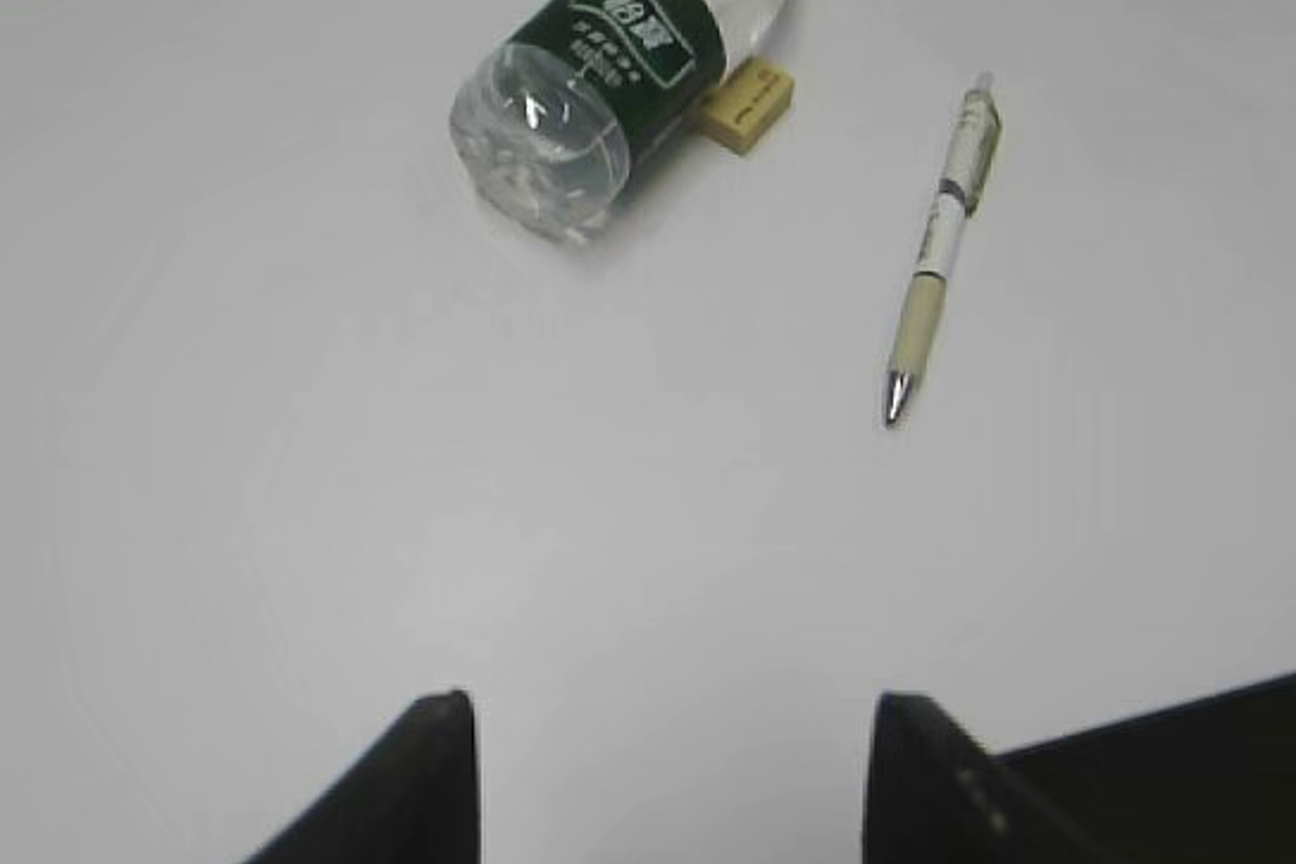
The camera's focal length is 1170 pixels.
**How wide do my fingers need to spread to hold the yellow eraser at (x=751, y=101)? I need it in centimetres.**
Around 2.2 centimetres

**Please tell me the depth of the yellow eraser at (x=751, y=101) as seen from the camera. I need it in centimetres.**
Around 41.0 centimetres

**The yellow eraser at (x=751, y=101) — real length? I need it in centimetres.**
Around 3.5 centimetres

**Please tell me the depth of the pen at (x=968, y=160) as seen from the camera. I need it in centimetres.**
Around 40.2 centimetres

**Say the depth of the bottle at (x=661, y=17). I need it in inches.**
Around 14.6 inches

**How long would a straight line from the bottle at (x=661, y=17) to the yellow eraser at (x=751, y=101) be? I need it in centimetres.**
Around 5.2 centimetres

